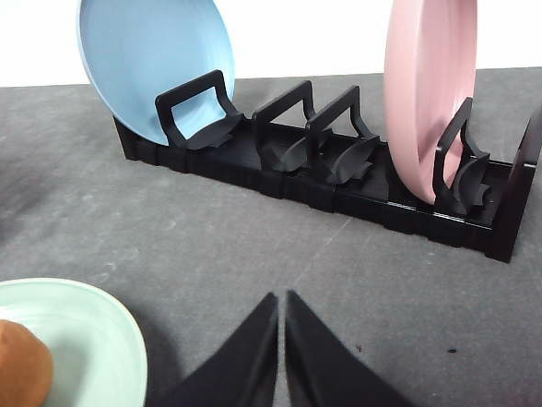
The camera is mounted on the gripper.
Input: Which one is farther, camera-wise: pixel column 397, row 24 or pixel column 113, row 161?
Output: pixel column 113, row 161
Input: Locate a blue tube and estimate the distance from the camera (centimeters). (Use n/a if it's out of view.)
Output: n/a
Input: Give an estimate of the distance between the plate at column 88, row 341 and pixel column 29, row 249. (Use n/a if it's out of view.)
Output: 13.8 centimeters
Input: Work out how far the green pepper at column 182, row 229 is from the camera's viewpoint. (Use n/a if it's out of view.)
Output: n/a
